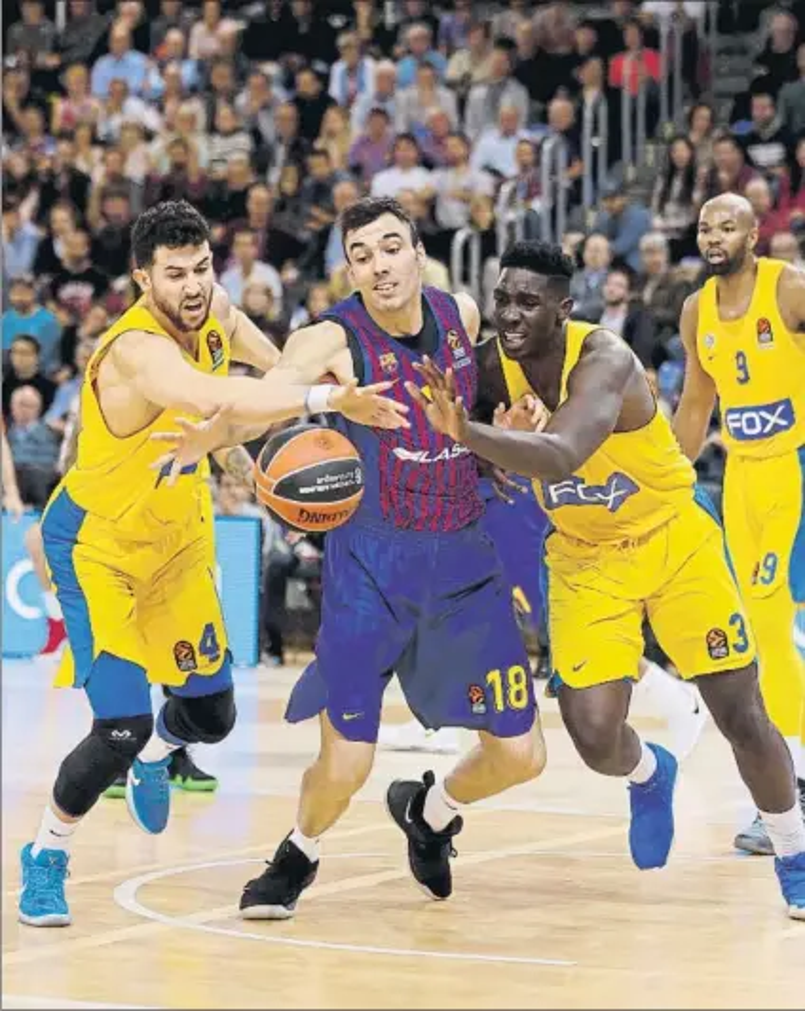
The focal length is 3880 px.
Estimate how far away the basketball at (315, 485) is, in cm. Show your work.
Opposite edges: (253, 478), (363, 478)
Physical size ~ 30.1 cm
Size in pixels = 363 - 253 = 110 px
Distance = focal length * physical size / size in pixels = 3880 * 30.1 / 110 = 1061.7 cm
